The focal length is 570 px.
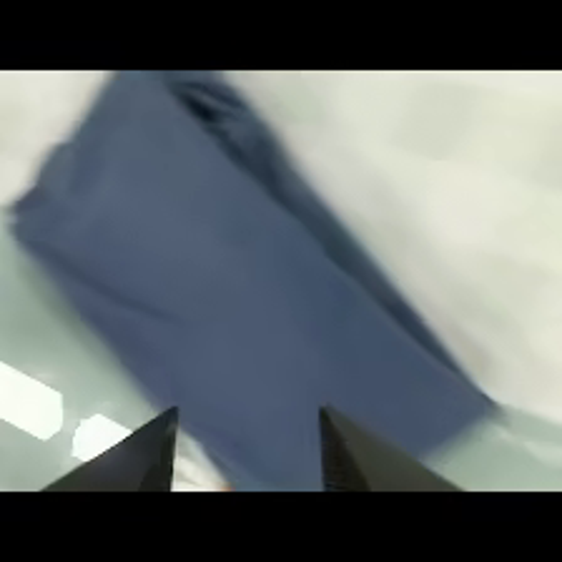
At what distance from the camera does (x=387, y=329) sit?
13.53 inches

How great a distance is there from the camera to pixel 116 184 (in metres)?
0.412

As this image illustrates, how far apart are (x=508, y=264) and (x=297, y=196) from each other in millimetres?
126

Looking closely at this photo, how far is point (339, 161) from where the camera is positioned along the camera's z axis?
338mm

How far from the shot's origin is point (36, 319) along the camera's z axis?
0.474 meters

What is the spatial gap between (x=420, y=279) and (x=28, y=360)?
327mm

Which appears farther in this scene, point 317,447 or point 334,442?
point 317,447

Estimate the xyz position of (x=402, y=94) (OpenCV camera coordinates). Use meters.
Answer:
(0.087, -0.119, 0.315)

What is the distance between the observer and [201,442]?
420mm

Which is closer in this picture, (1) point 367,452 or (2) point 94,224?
(1) point 367,452

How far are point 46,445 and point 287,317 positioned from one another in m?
0.256

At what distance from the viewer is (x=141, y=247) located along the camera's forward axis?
412 millimetres

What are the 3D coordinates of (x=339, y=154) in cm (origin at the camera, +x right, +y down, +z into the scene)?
(5.6, -9.3, 33.7)

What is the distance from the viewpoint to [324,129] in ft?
1.109

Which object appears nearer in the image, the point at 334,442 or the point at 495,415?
the point at 334,442

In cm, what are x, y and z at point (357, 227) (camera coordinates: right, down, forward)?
(6.7, -5.0, 34.0)

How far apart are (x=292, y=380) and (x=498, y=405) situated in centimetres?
12.4

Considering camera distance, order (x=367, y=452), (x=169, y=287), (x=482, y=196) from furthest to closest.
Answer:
(x=169, y=287)
(x=482, y=196)
(x=367, y=452)

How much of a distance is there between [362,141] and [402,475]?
23.5cm

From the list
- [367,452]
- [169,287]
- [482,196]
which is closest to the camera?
[367,452]

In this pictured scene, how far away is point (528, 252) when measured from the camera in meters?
0.301

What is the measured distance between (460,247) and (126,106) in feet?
0.790

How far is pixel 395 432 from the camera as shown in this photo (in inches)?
13.90
